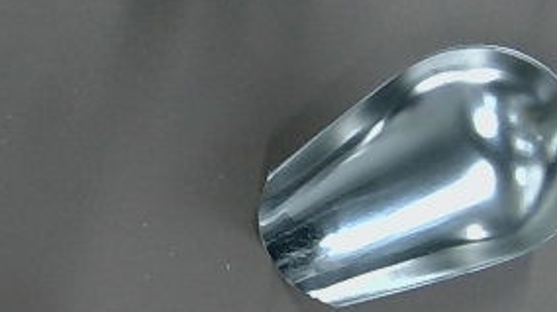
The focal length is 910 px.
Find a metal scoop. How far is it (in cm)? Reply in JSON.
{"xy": [452, 169], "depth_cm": 41.4}
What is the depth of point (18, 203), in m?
0.429
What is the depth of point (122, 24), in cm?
44.4
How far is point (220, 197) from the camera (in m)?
0.434
